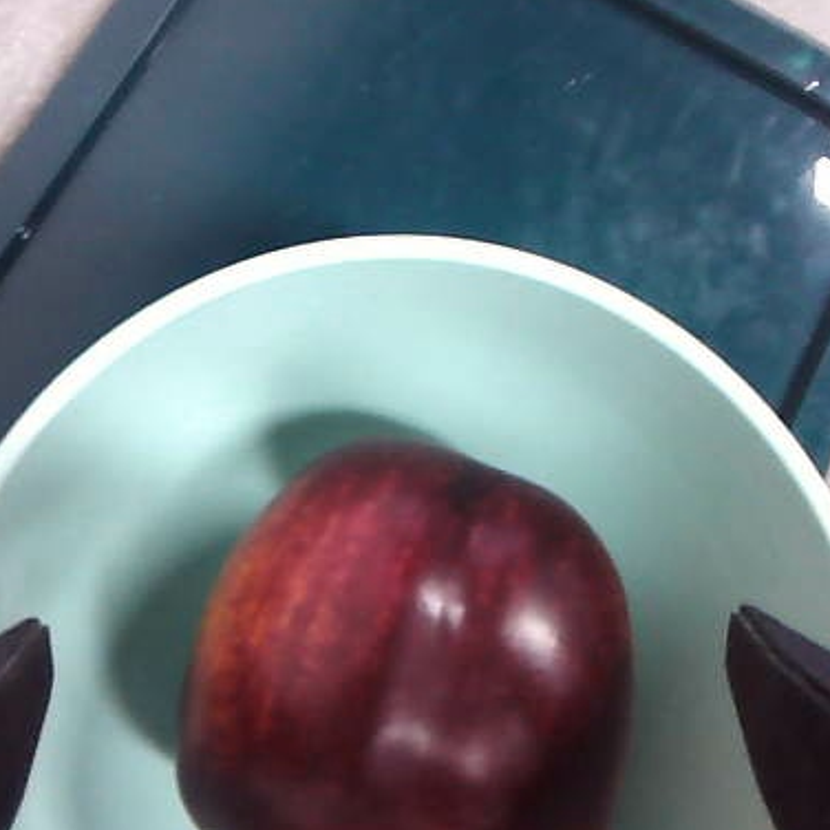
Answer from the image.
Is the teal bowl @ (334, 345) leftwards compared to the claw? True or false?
True
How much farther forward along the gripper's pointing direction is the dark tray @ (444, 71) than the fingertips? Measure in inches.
Around 4.4in forward.
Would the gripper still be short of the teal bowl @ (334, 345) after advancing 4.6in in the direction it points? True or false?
False
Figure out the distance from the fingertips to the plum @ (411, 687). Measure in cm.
1.1cm, roughly.
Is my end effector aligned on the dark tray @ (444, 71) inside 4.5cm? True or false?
False
